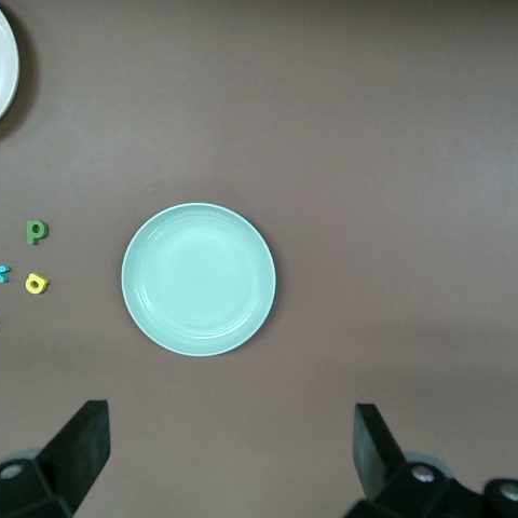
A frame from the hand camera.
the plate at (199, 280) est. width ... 0.198 m.
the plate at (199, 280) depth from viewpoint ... 0.557 m.
